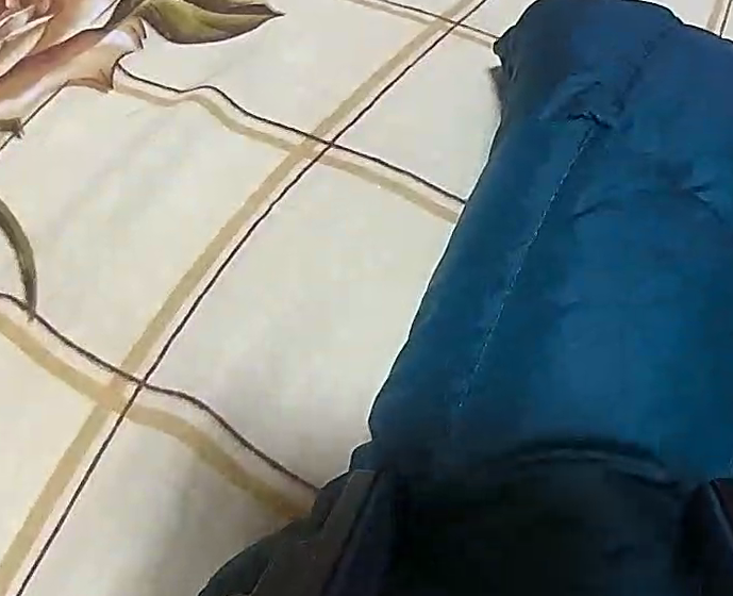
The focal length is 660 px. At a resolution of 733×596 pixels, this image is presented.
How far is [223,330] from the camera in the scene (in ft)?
0.53

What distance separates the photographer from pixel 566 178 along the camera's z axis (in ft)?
0.43

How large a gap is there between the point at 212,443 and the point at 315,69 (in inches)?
5.54

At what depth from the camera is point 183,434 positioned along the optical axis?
0.14 meters

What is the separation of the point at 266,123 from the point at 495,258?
11.0cm

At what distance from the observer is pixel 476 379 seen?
11.6 centimetres

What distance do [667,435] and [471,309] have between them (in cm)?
4.4

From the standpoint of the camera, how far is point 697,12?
11.73 inches

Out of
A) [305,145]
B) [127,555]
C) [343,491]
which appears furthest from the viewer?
[305,145]

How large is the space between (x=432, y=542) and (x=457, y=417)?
0.02 metres

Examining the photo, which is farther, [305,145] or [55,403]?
[305,145]

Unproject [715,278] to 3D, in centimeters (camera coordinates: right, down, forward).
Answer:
(7.1, -0.5, 12.1)

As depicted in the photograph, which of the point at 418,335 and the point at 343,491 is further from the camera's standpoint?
the point at 418,335

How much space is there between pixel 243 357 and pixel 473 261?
0.06 metres

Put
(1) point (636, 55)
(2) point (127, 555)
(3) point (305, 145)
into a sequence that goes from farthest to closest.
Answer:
(3) point (305, 145), (1) point (636, 55), (2) point (127, 555)

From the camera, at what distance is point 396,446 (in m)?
0.12

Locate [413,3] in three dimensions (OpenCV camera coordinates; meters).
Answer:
(0.014, -0.125, 0.261)

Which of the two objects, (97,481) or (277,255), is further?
(277,255)

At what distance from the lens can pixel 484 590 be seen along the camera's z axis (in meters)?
0.10

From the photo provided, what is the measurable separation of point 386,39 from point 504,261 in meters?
0.15

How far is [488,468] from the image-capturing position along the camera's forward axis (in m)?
0.11

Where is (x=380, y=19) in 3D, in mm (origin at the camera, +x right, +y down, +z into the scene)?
(1, -112, 251)

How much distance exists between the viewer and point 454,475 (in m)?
0.11
